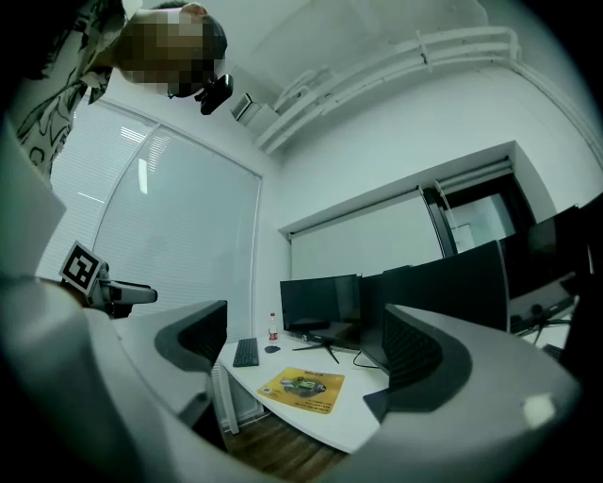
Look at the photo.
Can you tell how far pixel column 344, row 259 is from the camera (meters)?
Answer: approximately 1.086 meters
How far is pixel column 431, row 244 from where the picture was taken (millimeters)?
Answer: approximately 703 millimeters
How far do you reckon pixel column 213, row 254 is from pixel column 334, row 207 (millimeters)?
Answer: approximately 1002 millimeters
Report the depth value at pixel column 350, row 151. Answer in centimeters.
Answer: approximately 111.4 centimeters
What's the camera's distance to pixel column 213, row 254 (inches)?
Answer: approximately 37.9 inches
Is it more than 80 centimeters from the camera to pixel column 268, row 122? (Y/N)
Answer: Y
